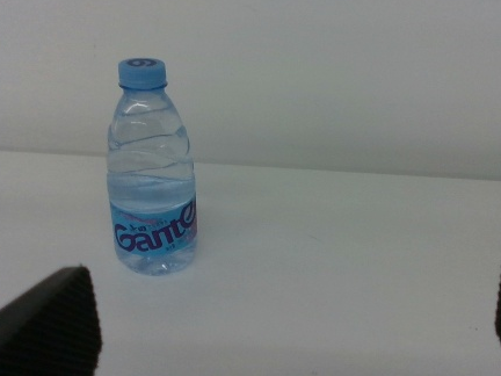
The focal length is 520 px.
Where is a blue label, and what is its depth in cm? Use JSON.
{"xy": [152, 233], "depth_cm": 41.0}
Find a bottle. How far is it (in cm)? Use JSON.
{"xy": [149, 160], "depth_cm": 39.1}
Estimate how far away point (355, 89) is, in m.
0.616
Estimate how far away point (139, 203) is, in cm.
40.0
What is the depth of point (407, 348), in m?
0.372
